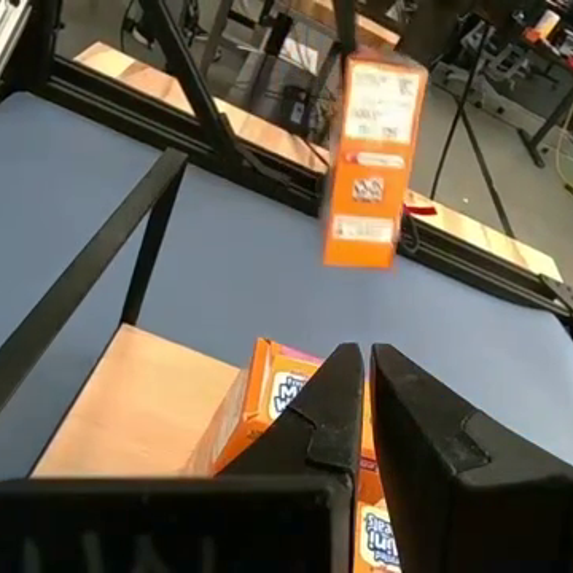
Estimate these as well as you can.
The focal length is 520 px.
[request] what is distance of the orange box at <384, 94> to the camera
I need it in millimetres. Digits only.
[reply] 277
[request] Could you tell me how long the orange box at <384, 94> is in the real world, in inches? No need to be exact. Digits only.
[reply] 5
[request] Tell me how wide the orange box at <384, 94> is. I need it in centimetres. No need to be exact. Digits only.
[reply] 4
